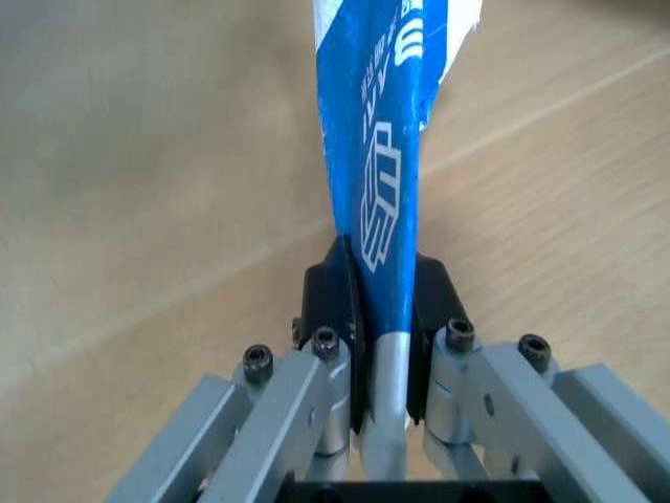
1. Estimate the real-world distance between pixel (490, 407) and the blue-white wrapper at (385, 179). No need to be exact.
51 mm.
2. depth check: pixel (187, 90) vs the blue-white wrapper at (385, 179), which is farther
Pixel (187, 90).
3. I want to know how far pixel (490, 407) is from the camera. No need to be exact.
76 mm.
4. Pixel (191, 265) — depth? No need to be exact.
163 mm.
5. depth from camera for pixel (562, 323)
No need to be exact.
138 mm.
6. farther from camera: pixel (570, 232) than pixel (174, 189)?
No.
